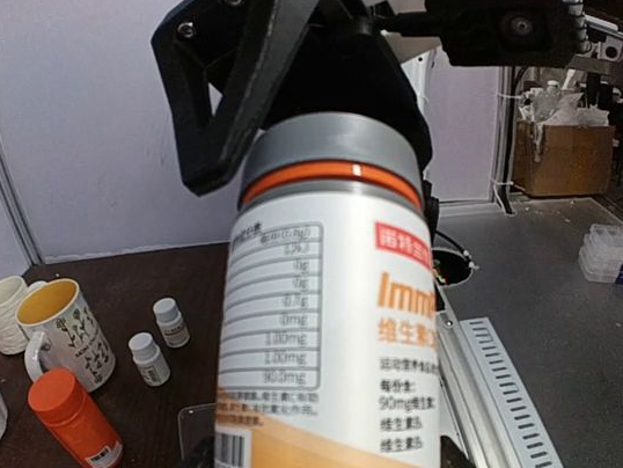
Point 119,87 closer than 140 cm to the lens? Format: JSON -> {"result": true}
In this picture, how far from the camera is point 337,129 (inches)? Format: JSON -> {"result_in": 3}
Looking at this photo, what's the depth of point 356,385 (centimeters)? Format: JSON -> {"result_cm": 6}
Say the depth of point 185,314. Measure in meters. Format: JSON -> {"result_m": 0.52}
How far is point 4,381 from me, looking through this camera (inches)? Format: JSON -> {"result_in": 16}
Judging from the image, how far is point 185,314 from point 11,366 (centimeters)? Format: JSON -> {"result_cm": 29}
